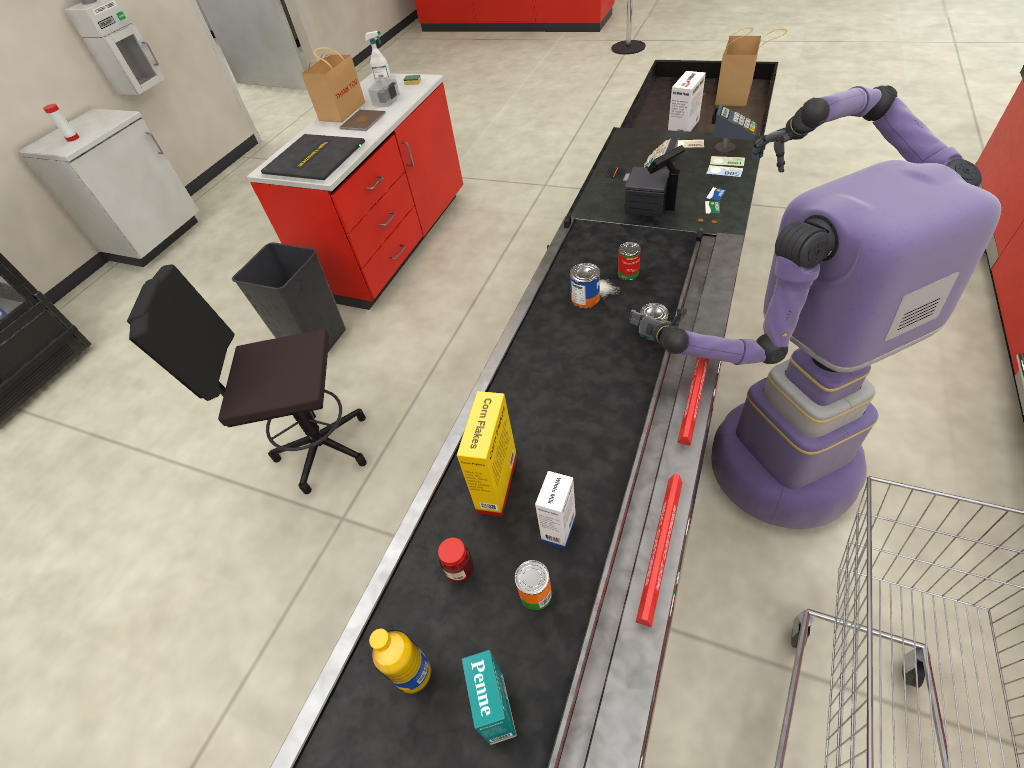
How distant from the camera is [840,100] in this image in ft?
4.91

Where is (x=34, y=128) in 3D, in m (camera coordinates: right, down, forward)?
(-3.039, -1.626, 3.522)

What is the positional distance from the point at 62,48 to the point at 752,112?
4300 mm

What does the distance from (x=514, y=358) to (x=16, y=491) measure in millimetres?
2765

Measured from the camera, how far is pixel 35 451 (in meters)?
2.95

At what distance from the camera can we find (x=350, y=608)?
2.20 meters

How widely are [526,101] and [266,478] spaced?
13.342 feet

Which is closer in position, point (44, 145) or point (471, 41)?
point (44, 145)

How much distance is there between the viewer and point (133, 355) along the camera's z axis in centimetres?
337.1

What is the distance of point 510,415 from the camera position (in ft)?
5.44

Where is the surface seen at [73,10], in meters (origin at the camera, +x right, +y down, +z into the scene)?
(-2.786, -2.373, 3.516)

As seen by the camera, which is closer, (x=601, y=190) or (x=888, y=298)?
(x=888, y=298)

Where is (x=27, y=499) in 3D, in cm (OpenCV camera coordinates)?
(-240.8, 57.4, 275.0)

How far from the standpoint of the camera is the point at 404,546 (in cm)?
141.4

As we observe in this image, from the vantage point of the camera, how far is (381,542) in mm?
2373

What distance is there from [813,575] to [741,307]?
4.880 ft

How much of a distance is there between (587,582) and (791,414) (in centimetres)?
108.7

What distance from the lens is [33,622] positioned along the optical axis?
2323 millimetres

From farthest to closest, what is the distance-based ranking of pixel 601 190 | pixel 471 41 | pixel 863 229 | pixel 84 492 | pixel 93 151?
pixel 471 41 > pixel 93 151 > pixel 84 492 > pixel 601 190 > pixel 863 229

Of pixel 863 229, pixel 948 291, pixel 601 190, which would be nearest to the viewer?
pixel 863 229

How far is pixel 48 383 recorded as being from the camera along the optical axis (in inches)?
129.79

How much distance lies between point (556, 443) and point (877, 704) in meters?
1.39

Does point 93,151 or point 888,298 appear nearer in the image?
point 888,298
